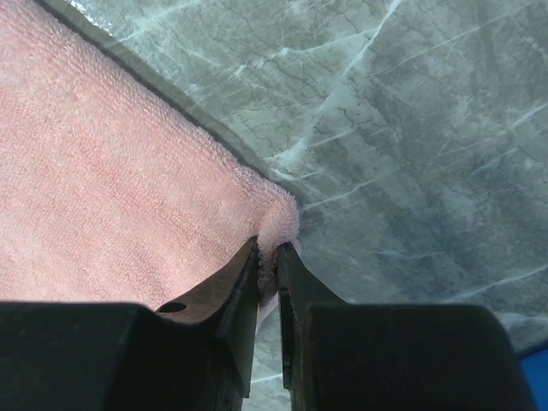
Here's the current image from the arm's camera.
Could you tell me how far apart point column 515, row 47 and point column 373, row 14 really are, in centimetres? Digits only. 4.9
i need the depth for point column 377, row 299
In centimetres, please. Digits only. 16.5
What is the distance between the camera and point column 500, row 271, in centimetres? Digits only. 15.5
